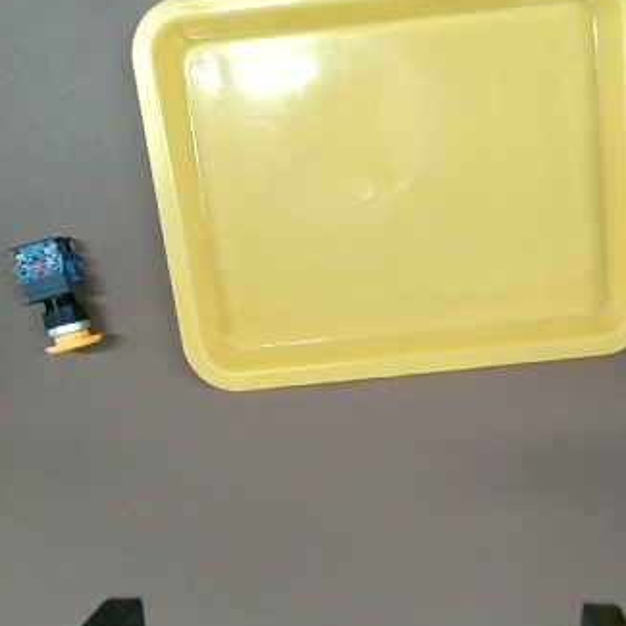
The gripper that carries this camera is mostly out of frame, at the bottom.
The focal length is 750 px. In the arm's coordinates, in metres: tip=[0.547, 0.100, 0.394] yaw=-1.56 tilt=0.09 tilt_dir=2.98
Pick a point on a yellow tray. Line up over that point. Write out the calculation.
Yellow tray: at (399, 158)
Spot straight below the gripper: (406, 322)
Error right in the image ≈ -0.003 m
Error up in the image ≈ 0.117 m
Image right, in the arm's axes = (cos(yaw), sin(yaw)) = (cos(-1.56), sin(-1.56)) = (0.011, -1.000)
Image up, in the arm's axes = (-sin(yaw), cos(yaw)) = (1.000, 0.011)
Move = error right × image right + error up × image up = -0.003 × (0.011, -1.000) + 0.117 × (1.000, 0.011) = (0.117, 0.004) m
Goal = tip + move = (0.547, 0.100) + (0.117, 0.004) = (0.664, 0.104) m
Distance to move = √(0.117² + 0.004²) = 0.117 m
Lined up before moving (within 0.02 m)? 0.117 ≥ 0.02, so no
